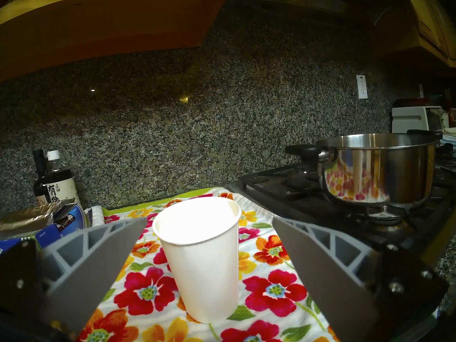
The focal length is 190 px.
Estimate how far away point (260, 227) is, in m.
0.350
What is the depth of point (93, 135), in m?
0.539
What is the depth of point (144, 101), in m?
0.565
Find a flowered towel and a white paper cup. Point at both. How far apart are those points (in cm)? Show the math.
Flowered towel: at (141, 323), depth ≈ 17.9 cm
White paper cup: at (196, 230), depth ≈ 21.0 cm
Gap in the image plane ≈ 11.1 cm
Depth gap = 21.0 − 17.9 = 3.1 cm
Straight-line distance = √(gap in the image plane² + depth gap²) = √(11.1² + 3.1²) = 11.5 cm
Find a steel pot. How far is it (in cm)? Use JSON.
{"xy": [366, 170], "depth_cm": 23.5}
